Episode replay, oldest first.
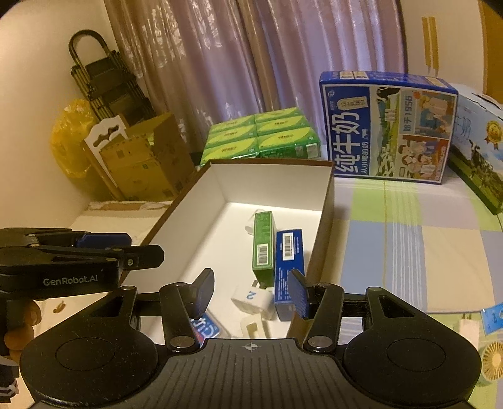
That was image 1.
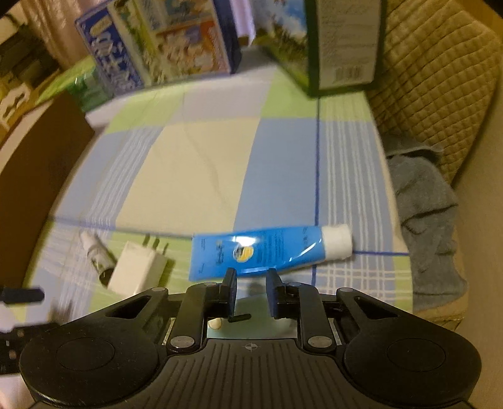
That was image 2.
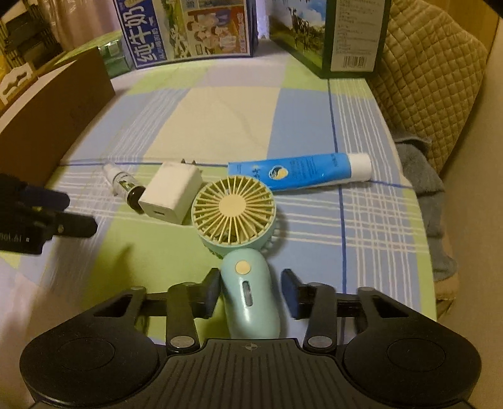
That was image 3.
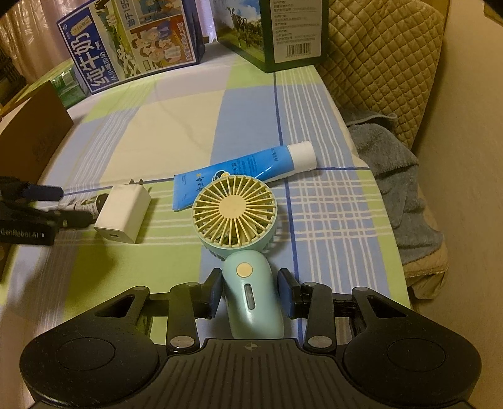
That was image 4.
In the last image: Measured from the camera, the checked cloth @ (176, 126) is 0.283 m away.
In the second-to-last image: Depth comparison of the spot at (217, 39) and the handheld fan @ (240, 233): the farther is the spot at (217, 39).
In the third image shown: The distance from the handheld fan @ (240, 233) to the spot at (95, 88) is 0.402 m.
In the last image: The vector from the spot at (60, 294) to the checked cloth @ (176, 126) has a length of 0.249 m.
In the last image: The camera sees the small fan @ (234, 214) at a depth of 0.149 m.
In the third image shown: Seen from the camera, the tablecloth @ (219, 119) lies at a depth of 0.282 m.
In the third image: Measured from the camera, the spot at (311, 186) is 0.209 m away.
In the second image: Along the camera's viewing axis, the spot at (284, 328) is 0.168 m out.
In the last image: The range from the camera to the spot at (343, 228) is 0.187 m.
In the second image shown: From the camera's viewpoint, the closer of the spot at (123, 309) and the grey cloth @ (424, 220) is the spot at (123, 309).
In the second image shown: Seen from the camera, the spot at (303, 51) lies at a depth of 0.239 m.
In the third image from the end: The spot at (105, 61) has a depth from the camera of 0.326 m.
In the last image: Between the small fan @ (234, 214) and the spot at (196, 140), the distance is 0.154 m.
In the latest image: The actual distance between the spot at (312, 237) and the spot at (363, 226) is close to 0.047 m.
